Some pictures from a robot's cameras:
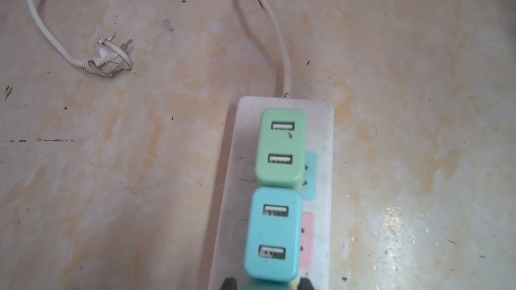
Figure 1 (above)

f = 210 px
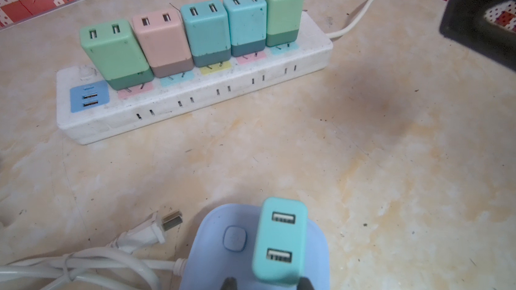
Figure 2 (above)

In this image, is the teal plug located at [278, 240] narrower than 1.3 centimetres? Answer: No.
